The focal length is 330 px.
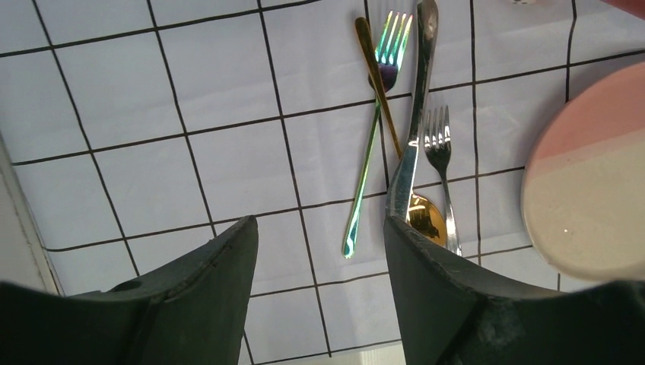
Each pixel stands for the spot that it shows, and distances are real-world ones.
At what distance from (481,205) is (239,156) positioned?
0.744ft

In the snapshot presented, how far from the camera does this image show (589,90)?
0.897 feet

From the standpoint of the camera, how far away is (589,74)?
10.81 inches

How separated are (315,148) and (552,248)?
0.255m

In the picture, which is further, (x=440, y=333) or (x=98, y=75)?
(x=98, y=75)

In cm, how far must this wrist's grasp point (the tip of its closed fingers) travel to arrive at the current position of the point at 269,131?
14.9

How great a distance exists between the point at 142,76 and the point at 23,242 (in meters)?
0.190

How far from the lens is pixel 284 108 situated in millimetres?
272

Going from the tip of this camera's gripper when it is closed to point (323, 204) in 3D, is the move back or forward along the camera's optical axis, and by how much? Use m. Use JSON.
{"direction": "forward", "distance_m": 0.149}

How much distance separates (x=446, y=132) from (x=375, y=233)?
0.111 metres

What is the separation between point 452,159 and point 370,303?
16.5cm

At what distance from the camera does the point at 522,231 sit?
1.035ft

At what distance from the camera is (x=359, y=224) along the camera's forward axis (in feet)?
1.004

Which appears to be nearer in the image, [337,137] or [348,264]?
[337,137]

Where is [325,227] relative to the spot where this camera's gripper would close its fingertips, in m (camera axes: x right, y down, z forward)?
(0.002, 0.023, 0.156)

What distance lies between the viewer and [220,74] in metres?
0.262

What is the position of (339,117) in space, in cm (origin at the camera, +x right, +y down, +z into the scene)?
(1.3, -5.6, 27.6)

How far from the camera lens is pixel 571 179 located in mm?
297

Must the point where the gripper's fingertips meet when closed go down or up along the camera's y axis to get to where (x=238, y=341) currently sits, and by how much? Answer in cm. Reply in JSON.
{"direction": "down", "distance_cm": 3.7}

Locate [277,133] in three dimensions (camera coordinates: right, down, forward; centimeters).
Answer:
(-4.0, -4.3, 27.8)

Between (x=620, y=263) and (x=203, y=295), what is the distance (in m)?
0.408

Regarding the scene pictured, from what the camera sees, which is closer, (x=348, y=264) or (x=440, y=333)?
(x=440, y=333)

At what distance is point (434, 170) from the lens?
294 mm

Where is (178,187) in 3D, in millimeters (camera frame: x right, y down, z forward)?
(-129, 3, 288)

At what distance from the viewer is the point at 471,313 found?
0.061 m
